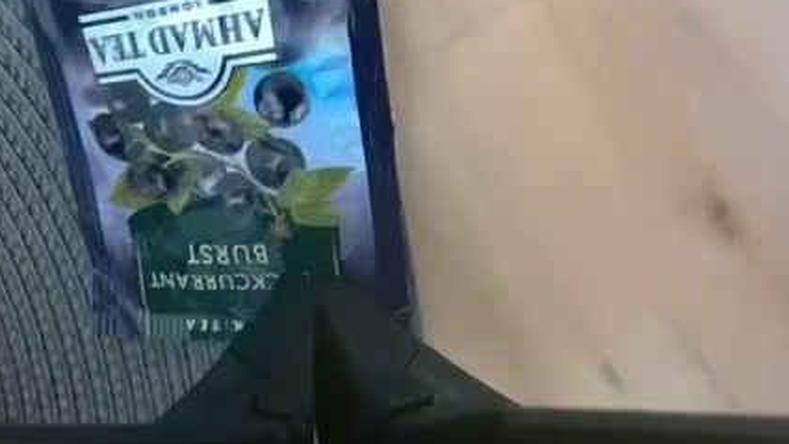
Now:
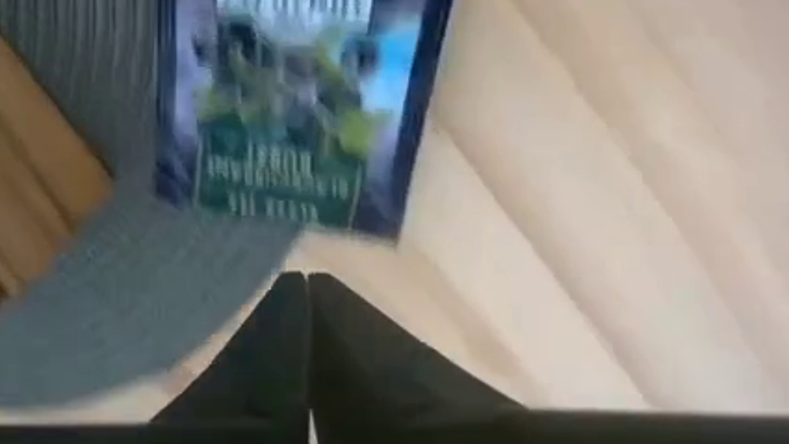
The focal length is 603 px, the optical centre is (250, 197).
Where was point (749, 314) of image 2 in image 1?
out of view
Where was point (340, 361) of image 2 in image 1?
on the gripper
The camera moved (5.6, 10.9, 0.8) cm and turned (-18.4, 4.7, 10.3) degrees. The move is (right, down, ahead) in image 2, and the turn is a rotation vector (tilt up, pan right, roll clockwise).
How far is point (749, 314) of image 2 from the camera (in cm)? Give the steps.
In image 1: out of view, so can't triangulate
Estimated depth ≈ 15.0 cm
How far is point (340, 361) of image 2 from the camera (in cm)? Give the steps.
In image 1: it moves with the camera, so can't triangulate
Estimated depth ≈ 7.9 cm
